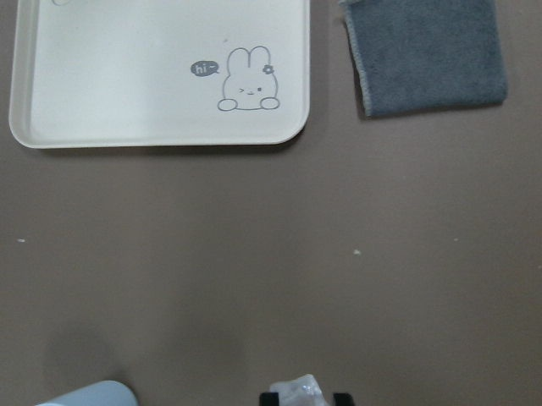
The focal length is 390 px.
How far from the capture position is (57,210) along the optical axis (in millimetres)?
393

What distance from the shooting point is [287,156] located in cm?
36.4

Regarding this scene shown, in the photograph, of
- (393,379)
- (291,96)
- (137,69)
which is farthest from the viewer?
(137,69)

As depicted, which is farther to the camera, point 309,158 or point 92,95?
point 92,95

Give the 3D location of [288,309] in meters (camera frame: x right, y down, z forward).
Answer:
(0.015, 0.096, 0.351)

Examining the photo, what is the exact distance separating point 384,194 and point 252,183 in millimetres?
120

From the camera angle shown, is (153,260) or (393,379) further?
(153,260)

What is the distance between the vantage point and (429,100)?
0.339 m

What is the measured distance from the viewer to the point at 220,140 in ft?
1.209

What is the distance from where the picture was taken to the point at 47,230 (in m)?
0.393

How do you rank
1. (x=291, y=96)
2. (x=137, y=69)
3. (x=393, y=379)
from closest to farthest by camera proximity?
(x=393, y=379) → (x=291, y=96) → (x=137, y=69)

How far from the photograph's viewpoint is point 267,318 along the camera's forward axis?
0.353 metres

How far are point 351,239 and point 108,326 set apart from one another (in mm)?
244

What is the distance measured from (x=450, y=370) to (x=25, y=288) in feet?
1.327

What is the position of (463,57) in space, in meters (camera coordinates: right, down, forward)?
(0.167, -0.126, 0.340)

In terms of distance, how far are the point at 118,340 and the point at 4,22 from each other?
36.3 centimetres

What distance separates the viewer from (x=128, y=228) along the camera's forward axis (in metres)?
0.380

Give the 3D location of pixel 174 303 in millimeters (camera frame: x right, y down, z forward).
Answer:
(-91, 95, 366)

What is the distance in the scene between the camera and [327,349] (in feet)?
1.123

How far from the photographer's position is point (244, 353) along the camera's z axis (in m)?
0.353

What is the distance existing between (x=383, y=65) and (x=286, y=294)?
0.730 feet

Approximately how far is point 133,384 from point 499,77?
16.82 inches
